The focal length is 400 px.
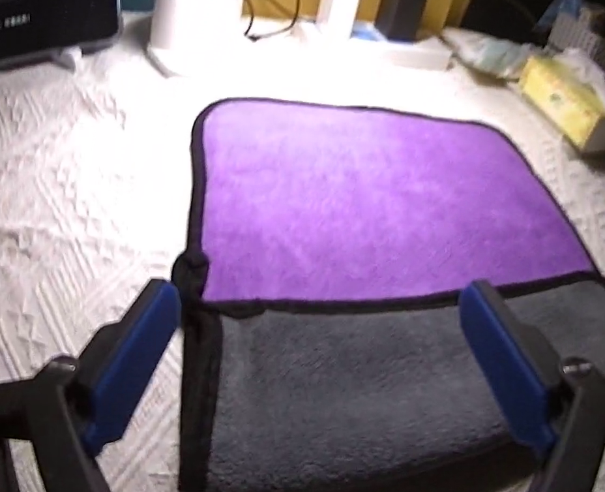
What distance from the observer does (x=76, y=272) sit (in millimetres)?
191

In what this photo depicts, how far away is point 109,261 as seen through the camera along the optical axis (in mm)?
201

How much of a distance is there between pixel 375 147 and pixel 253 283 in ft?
0.526

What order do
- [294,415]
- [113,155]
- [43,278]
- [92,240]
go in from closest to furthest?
[294,415] → [43,278] → [92,240] → [113,155]

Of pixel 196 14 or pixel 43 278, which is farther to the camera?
pixel 196 14

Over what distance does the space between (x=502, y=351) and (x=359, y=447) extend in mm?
86

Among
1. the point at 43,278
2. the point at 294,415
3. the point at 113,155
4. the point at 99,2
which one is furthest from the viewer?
the point at 99,2

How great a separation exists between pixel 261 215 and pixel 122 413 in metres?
0.171

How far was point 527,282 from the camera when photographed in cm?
23.8

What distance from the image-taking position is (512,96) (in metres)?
0.440

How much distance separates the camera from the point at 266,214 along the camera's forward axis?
0.790 feet

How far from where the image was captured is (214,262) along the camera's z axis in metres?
0.212

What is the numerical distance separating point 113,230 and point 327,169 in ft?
0.490

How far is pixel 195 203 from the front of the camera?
0.773 feet

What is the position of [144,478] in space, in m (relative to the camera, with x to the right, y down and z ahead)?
(-0.067, 0.102, 0.140)

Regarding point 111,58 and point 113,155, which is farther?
point 111,58

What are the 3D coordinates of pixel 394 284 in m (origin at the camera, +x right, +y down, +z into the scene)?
(0.053, 0.023, 0.226)

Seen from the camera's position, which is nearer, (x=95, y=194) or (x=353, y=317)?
(x=353, y=317)

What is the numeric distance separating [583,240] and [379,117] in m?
0.216

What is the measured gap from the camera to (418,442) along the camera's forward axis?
0.150 metres

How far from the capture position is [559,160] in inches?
14.15

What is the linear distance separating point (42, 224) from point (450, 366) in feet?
0.790

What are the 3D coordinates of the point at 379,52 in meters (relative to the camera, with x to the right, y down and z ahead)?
(0.086, -0.213, 0.401)
